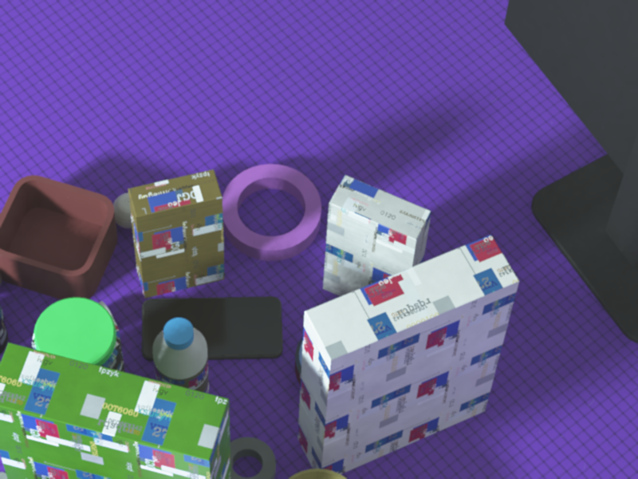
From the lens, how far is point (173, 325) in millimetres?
1870

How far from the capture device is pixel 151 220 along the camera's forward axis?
189.5cm

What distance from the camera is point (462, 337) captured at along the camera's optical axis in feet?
5.832

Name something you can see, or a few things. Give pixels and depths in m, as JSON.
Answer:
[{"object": "bin", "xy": [56, 238], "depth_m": 2.064}, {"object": "box", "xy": [178, 233], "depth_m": 1.932}]

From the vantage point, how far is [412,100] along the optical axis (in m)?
2.172

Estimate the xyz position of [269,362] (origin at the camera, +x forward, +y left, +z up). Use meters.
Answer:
(2.000, 0.053, -0.131)

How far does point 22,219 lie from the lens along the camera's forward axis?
2073mm

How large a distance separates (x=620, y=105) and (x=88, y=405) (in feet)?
2.203

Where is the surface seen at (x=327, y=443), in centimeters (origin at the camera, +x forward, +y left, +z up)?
(184.8, -0.8, -20.2)

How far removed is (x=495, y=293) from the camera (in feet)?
5.661

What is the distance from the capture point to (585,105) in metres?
2.044

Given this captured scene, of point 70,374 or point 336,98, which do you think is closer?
point 70,374

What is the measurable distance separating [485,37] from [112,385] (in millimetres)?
760

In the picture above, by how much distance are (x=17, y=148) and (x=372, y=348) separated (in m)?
0.610

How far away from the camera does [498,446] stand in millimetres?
1960

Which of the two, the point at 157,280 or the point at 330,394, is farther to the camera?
the point at 157,280

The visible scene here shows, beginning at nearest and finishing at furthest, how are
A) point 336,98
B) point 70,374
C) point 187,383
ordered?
1. point 70,374
2. point 187,383
3. point 336,98

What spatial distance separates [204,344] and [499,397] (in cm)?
32.7
